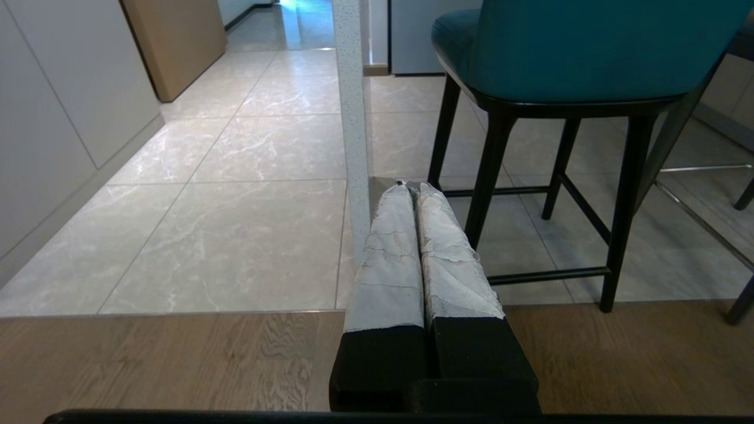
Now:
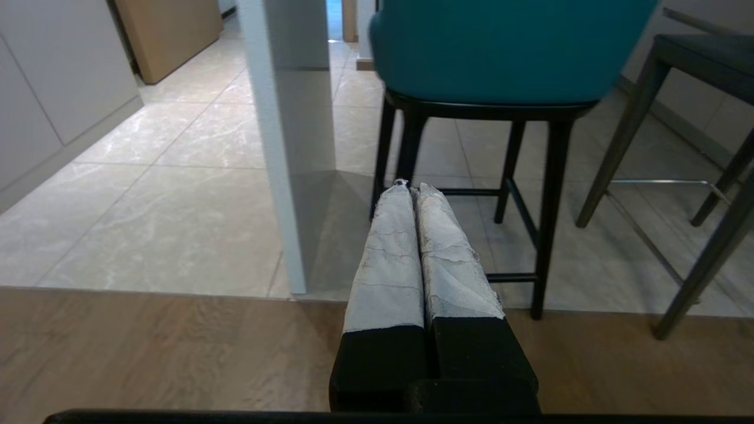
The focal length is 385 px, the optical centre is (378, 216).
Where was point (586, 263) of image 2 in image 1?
[641, 253]
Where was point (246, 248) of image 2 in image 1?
[302, 260]
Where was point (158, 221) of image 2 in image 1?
[207, 239]
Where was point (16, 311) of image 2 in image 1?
[85, 340]
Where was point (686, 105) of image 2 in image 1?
[708, 91]
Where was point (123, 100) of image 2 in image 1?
[148, 119]
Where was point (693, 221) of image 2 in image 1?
[736, 205]
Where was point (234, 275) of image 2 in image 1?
[296, 288]
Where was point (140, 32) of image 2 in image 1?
[156, 51]
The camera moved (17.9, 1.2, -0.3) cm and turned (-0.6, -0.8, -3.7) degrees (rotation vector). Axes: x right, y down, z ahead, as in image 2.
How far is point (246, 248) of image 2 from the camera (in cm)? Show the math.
Same point in image 1: (302, 260)
Lens distortion: small
With the camera's turn undone = (302, 260) rotated by (0.6, 0.8, 3.7) degrees = (305, 251)
Shift in x = 305 - 246 = 59 px
Pixels from centre = 305 - 378 = -73 px
Depth = (focal length * move right - pixels from centre * move ahead) / shift = (385 * 17.9 - (-73) * (-0.3)) / 59 = (6891.5 - 21.9) / 59 = 6869.6 / 59 = 116.4 cm
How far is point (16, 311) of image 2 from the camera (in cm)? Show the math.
Same point in image 1: (85, 340)
Lens distortion: small
With the camera's turn undone = (85, 340) rotated by (0.6, 0.8, 3.7) degrees = (87, 316)
Shift in x = 87 - 16 = 71 px
Pixels from centre = 87 - 378 = -291 px
Depth = (focal length * move right - pixels from centre * move ahead) / shift = (385 * 17.9 - (-291) * (-0.3)) / 71 = (6891.5 - 87.3) / 71 = 6804.2 / 71 = 95.8 cm
